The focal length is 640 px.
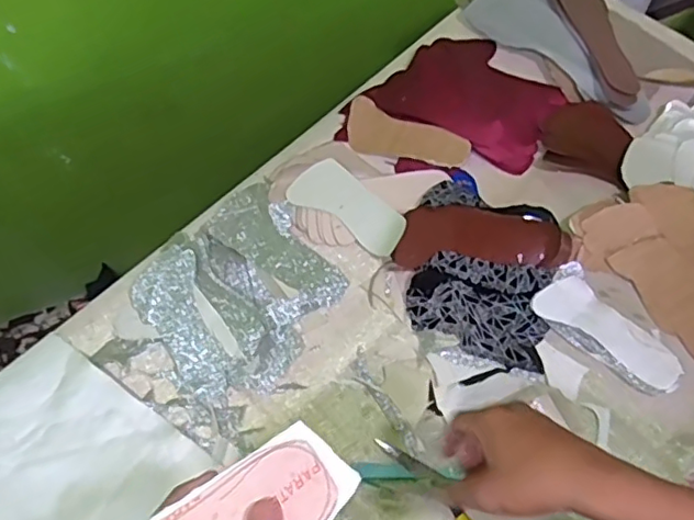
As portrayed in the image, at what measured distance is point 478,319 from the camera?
723 millimetres

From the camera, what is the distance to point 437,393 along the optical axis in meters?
0.697

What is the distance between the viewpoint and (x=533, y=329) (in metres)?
0.719

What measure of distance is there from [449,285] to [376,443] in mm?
196

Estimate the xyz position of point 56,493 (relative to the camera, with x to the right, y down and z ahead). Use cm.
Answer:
(-30.3, 24.3, 66.5)

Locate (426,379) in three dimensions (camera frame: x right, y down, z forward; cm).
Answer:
(8.8, 13.1, 70.4)

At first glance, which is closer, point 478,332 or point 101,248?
point 478,332

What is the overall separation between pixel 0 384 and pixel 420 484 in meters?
0.480

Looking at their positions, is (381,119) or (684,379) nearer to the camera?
(684,379)

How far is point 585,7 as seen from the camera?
88.5 cm

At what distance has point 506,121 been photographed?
833 millimetres

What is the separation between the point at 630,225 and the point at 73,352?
2.175 feet

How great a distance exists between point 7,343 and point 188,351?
3.424ft

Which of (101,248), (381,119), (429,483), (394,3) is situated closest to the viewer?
(429,483)

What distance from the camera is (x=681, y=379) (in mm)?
692

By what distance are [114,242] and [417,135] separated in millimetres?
967

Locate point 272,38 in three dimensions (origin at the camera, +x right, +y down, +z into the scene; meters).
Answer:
(-0.159, -0.475, 1.371)

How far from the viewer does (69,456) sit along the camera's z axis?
68.0 cm

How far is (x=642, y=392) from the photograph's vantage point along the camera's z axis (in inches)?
27.14

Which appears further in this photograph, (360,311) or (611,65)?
(611,65)

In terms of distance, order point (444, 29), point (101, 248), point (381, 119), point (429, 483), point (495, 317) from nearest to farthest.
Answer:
point (429, 483) → point (495, 317) → point (381, 119) → point (444, 29) → point (101, 248)

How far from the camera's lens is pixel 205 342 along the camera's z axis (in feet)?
2.365

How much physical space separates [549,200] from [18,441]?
68.0 cm
